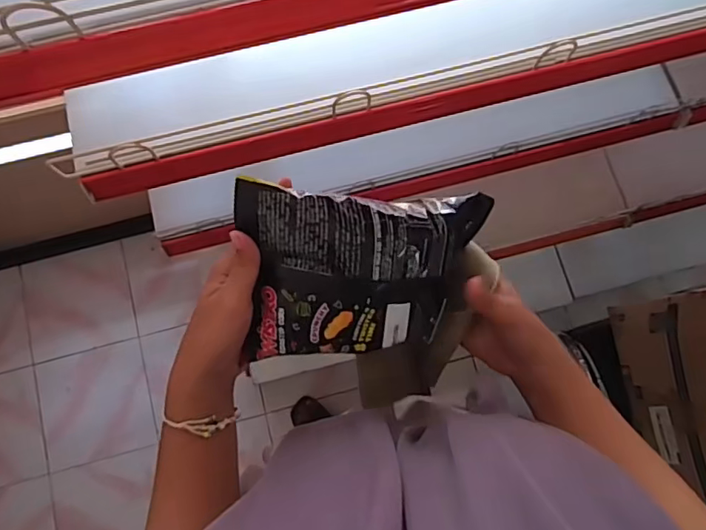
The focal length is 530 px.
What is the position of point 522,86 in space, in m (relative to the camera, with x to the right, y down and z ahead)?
(0.191, -0.201, 0.598)

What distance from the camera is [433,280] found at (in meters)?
0.419

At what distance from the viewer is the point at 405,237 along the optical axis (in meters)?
0.397

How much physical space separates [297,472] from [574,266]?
5.098ft

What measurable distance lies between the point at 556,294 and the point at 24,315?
1.461 metres

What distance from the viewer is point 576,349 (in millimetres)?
1075

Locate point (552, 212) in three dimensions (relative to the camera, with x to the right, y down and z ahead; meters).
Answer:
(0.415, -0.110, 1.106)

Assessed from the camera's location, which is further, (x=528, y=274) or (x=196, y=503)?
(x=528, y=274)

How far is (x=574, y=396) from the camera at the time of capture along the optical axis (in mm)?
445

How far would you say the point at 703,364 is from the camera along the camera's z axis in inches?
29.53

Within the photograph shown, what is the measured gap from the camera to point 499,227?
111.7 cm

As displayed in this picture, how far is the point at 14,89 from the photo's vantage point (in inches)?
16.80

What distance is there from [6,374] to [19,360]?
48 mm

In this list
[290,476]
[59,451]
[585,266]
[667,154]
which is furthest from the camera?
[585,266]

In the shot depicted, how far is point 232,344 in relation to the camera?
1.294ft

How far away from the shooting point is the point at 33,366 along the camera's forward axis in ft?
4.767

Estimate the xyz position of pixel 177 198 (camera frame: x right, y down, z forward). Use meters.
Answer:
(-0.268, -0.103, 0.815)

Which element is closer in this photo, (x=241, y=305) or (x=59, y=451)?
(x=241, y=305)

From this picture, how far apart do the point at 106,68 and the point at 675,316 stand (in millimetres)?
838

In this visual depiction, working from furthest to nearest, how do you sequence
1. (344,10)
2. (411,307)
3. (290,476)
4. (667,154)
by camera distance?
(667,154)
(344,10)
(411,307)
(290,476)

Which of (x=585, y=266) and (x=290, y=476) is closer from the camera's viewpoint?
(x=290, y=476)

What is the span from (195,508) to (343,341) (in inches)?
6.54

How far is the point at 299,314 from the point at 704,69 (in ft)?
2.636
